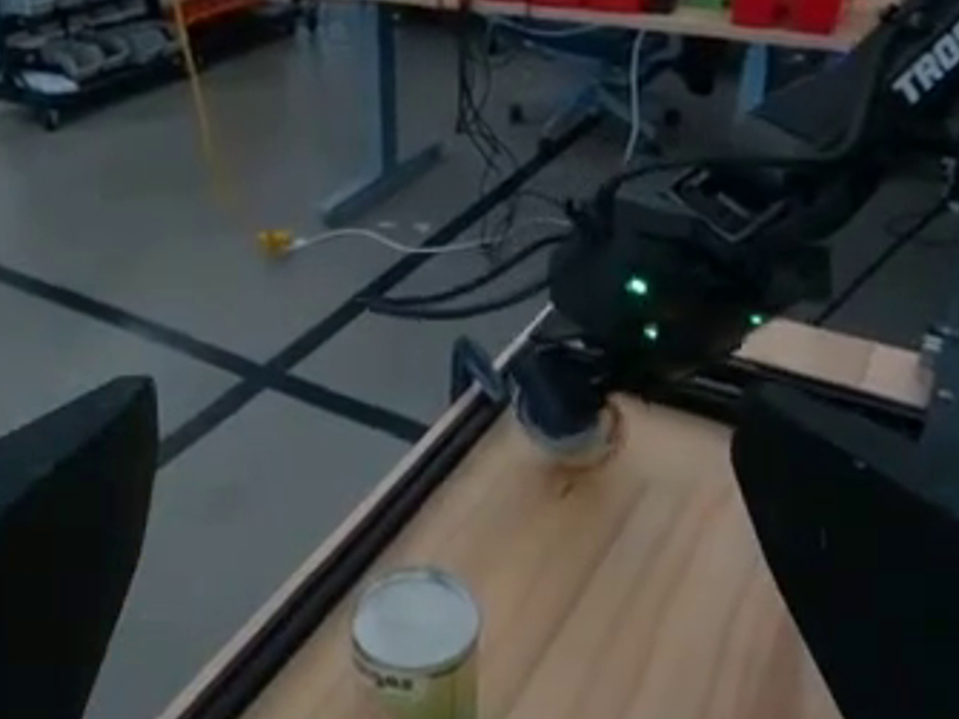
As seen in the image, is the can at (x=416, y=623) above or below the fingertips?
In the image, the can at (x=416, y=623) is below the fingertips.
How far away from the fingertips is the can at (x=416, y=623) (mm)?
My estimate: 392 mm.
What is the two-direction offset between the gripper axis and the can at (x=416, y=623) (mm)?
The gripper should go 7 mm right and 271 mm down.
